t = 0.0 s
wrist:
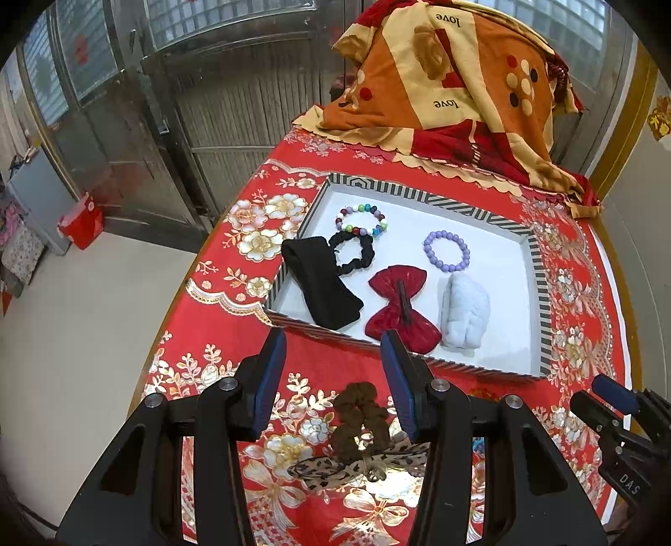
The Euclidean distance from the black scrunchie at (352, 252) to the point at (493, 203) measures 29.1 centimeters.
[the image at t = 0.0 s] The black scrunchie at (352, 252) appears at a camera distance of 32.7 centimeters.
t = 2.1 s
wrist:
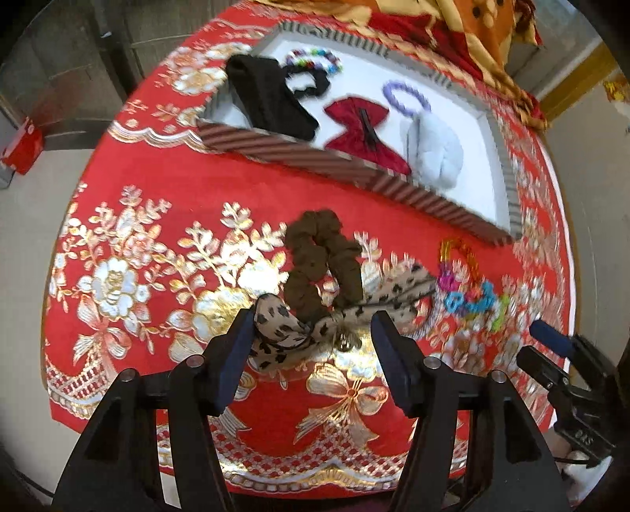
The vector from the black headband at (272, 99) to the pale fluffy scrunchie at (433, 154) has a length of 14.6 centimeters.
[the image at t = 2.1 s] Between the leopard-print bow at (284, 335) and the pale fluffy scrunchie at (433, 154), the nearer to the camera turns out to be the leopard-print bow.
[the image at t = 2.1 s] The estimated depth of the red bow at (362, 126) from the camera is 19.3 centimeters.
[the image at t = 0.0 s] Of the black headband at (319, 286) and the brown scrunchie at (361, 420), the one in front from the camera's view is the brown scrunchie.
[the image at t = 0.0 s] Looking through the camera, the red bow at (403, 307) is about 26.4 centimeters away.
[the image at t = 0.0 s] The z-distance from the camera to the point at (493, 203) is 38.8 centimeters.
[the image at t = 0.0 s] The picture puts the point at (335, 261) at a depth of 29.0 centimeters.
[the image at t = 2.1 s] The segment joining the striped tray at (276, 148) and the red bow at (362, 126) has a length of 8.5 centimeters.
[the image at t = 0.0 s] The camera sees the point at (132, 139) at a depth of 80.8 centimeters.
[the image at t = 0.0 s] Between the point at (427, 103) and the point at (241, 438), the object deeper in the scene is the point at (427, 103).
